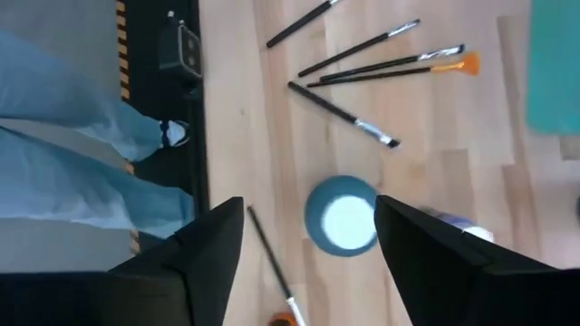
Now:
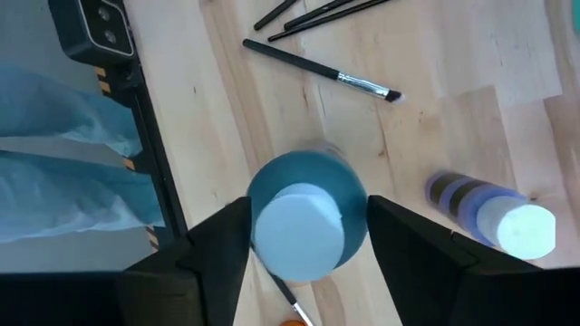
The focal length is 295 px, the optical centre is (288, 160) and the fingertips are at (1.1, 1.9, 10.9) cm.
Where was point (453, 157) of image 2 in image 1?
[433, 197]
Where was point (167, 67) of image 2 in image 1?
[223, 90]
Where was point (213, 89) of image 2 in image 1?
[257, 113]
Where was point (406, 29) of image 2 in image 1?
[410, 97]
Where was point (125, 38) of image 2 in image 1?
[199, 63]
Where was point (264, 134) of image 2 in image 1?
[290, 155]
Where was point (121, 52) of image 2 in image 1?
[195, 73]
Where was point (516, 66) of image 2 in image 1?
[484, 138]
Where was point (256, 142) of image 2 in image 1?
[283, 161]
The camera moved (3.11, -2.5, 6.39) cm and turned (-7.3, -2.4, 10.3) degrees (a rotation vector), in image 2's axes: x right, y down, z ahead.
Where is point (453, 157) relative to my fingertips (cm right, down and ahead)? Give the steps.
In image 1: (433, 197)
Lens distortion: small
With the camera's turn undone = (433, 197) rotated by (7.3, 2.4, -10.3) degrees = (449, 132)
Disparity in y = 132 - 157 = -25 px
Pixels from centre = 132 - 160 = -28 px
Depth = (focal length * move down - pixels from centre * move ahead) / disparity = (295 * (-2.5) - (-28) * 6.39) / (-25) = (-737.5 - (-178.92)) / (-25) = -558.58 / (-25) = 22.3 cm
Right of the camera ≈ 12.6 cm
Down from the camera ≈ -0.2 cm
Offset = (right, down, depth) - fingertips = (12.6, -0.2, 22.3) - (1.1, 1.9, 10.9) = (11.5, -2.1, 11.4) cm
Is that point where the fingertips would close? no
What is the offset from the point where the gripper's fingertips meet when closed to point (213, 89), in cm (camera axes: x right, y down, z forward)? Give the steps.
In image 1: (257, 113)
Lens distortion: small
With the camera's turn undone = (257, 113) rotated by (7.3, 2.4, -10.3) degrees = (257, 79)
Disparity in x = 257 - 213 = 44 px
Pixels from centre = 257 - 288 = -31 px
Depth = (focal length * move right - pixels from centre * move ahead) / disparity = (295 * 3.11 - (-31) * 6.39) / 44 = (917.45 - (-198.09)) / 44 = 1115.54 / 44 = 25.4 cm
Right of the camera = (x - centre x) * depth / focal length = (213 - 288) * 25.4 / 295 = -6.5 cm
Down from the camera = (y - centre y) * depth / focal length = (89 - 160) * 25.4 / 295 = -6.1 cm
Offset = (right, down, depth) - fingertips = (-6.5, -6.1, 25.4) - (1.1, 1.9, 10.9) = (-7.6, -8.0, 14.5) cm
Is that point where the fingertips would close? no
